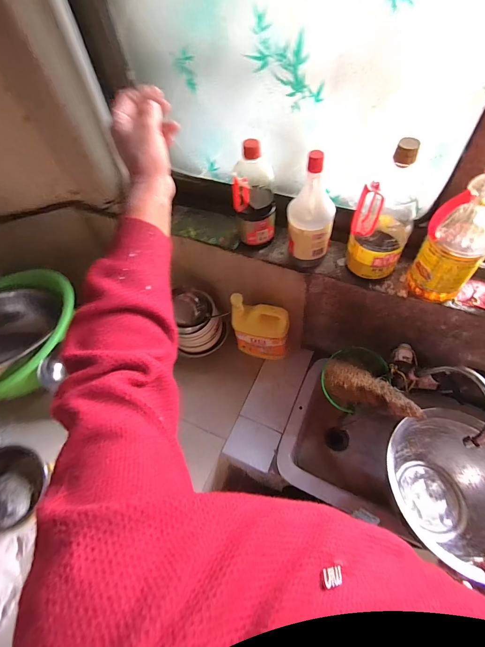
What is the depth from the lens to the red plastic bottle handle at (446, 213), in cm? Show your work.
Opposite edges: (469, 190), (426, 234)
Real span across the view ≈ 9.5 cm
Span in the image = √((469 - 426)² + (234 - 190)²) = 62 px
Focal length ≈ 300 px
Distance = focal length × real span / span in the image = 300 × 9.5 / 62 = 46.0 cm
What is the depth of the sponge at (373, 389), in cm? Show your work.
Opposite edges: (324, 373), (422, 415)
Real span across the view ≈ 23.6 cm
Span in the image = √((422 - 324)² + (415 - 373)²) = 107 px
Distance = focal length × real span / span in the image = 300 × 23.6 / 107 = 66.2 cm
